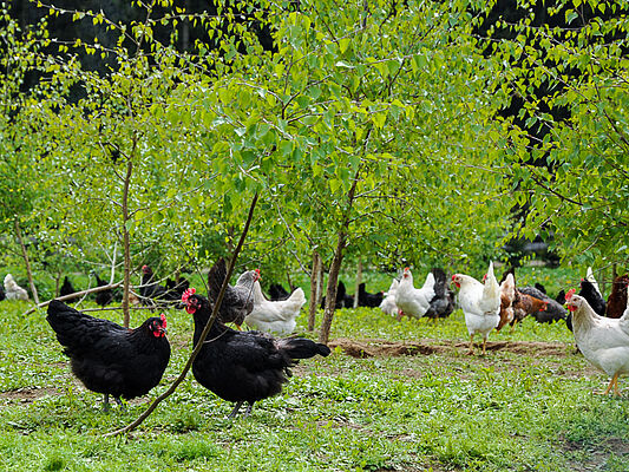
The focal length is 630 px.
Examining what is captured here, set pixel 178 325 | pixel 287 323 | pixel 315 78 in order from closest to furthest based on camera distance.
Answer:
pixel 315 78 → pixel 287 323 → pixel 178 325

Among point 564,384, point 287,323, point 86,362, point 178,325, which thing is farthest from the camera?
point 178,325

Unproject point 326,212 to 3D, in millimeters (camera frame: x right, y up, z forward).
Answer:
(168, 326, 8959)

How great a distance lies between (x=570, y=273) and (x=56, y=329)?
71.2 feet

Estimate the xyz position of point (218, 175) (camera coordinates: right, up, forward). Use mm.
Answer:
(-660, 420, 4386)

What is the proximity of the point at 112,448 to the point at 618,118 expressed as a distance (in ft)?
15.8

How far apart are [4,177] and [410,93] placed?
32.9 feet

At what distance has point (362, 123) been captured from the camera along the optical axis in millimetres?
7640

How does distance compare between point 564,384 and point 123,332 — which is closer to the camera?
point 123,332

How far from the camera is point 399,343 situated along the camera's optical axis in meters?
11.7

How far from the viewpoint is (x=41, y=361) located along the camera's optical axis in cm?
944

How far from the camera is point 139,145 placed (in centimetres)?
960

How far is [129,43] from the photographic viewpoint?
31054 millimetres

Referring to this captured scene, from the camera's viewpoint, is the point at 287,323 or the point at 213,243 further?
the point at 213,243

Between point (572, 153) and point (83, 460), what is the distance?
4.49 m

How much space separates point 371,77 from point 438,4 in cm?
165

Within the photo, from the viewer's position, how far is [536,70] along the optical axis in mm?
6014

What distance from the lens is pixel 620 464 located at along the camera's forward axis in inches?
212

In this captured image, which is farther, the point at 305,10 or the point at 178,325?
the point at 178,325

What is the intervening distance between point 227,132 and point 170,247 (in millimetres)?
8589

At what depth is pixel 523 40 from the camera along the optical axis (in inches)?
254

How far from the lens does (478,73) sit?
8909mm

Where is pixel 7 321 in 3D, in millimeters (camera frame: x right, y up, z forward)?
(-6693, -1867, 13921)
